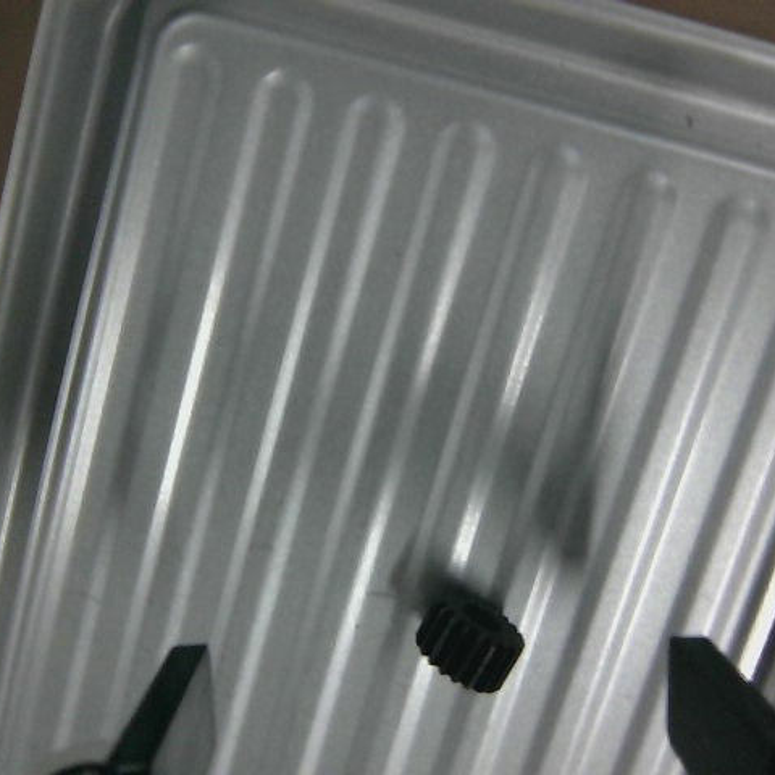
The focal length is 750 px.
Operator: In a straight line, how far is the ribbed metal tray at 262,323 from the fingertips?
Robot: 3.2 in
